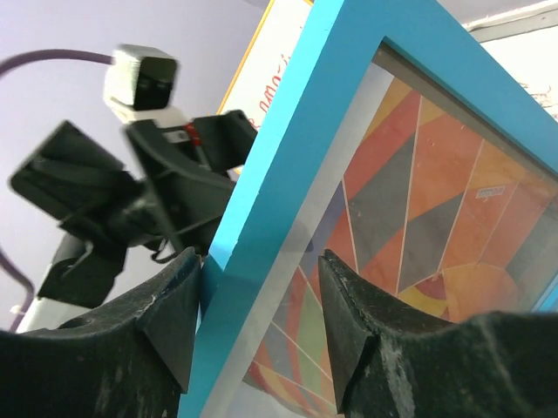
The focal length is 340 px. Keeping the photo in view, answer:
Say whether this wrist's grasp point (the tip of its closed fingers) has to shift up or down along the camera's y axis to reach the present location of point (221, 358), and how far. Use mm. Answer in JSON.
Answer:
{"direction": "down", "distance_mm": 38}

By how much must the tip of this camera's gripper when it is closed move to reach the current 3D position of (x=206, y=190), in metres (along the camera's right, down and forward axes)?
(-0.043, -0.033, 0.070)

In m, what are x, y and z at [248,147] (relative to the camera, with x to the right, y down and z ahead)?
(-0.030, -0.057, 0.305)

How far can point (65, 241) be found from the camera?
312 mm

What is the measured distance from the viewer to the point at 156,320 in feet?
0.25

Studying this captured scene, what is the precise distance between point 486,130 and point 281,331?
0.14 metres

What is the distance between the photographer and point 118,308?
0.08m

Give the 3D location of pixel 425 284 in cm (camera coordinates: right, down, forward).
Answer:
(8.2, 4.1, 19.3)

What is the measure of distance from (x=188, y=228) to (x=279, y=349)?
10.7cm

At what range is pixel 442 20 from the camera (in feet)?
0.42

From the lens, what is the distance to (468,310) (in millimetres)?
226

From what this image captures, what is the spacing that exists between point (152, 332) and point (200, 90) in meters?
0.73

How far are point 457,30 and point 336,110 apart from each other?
0.06 meters

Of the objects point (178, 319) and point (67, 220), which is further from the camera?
point (67, 220)

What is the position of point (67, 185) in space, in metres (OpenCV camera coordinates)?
(-0.172, -0.021, 0.272)

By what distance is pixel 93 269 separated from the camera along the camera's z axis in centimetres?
30.8

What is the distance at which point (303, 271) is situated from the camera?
14.7 centimetres

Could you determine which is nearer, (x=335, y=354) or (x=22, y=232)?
(x=335, y=354)

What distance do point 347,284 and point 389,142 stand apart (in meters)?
0.07

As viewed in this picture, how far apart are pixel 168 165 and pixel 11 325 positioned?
0.70 meters

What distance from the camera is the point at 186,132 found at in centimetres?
27.5

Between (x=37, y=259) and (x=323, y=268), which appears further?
(x=37, y=259)

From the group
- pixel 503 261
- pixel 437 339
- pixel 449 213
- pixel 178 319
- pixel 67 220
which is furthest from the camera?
pixel 67 220

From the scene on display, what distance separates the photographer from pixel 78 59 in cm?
63.7

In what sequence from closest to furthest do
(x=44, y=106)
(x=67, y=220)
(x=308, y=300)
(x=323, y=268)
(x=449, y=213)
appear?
(x=323, y=268) → (x=308, y=300) → (x=449, y=213) → (x=67, y=220) → (x=44, y=106)

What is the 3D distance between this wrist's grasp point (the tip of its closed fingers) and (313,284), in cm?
2.5

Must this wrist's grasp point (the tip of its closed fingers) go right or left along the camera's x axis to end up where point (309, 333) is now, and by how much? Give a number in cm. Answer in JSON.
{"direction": "right", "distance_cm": 1.9}
